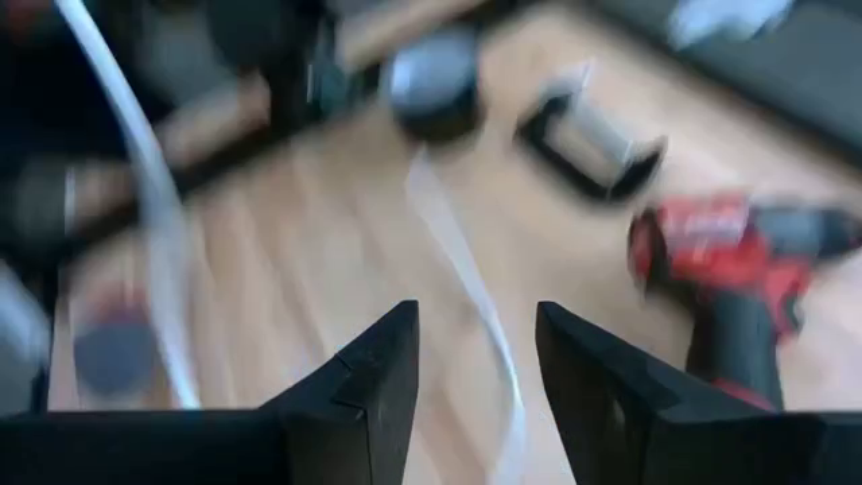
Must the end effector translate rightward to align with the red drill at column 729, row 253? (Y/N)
Y.
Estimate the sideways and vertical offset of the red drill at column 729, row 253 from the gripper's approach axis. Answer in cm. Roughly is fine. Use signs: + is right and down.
[18, 5]
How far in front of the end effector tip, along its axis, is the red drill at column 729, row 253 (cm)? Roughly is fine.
17
